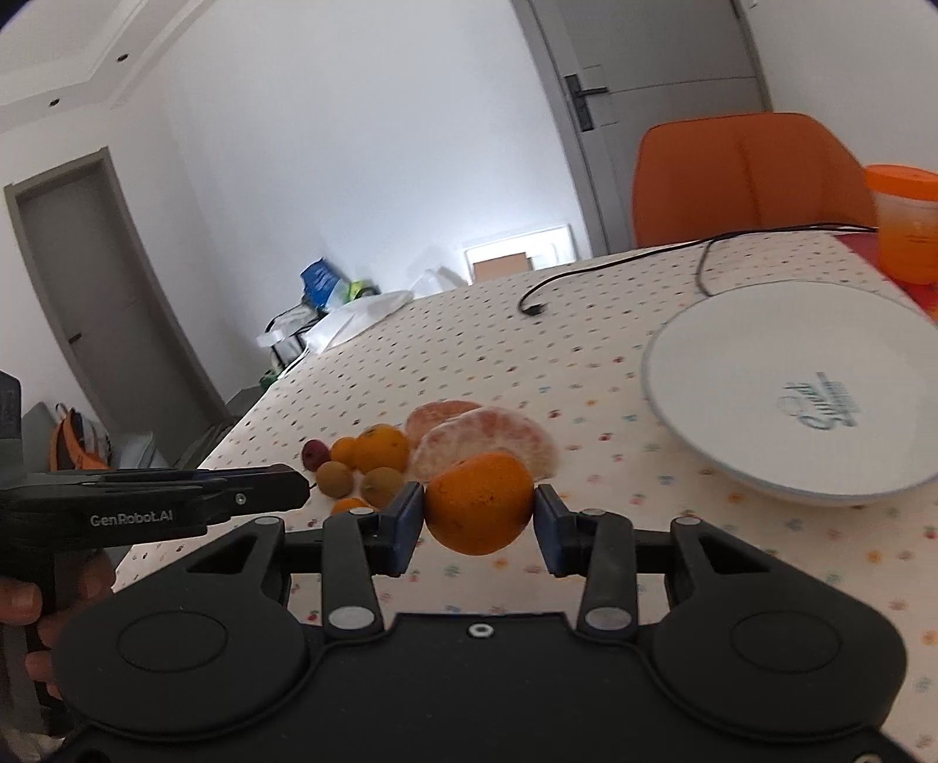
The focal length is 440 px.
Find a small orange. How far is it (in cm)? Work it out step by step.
Location: (379, 446)
Endpoints: (355, 448), (409, 448)
Apparent size = 409 - 355 = 54 px
Actual size: about 3.6 cm
Distance = focal length * actual size / apparent size = 440 * 3.6 / 54 = 29.3 cm
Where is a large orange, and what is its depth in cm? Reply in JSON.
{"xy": [480, 504], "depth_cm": 12.1}
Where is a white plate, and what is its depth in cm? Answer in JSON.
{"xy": [806, 388], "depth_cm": 21.4}
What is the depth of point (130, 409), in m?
1.98
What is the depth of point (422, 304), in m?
0.61
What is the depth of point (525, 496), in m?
0.13
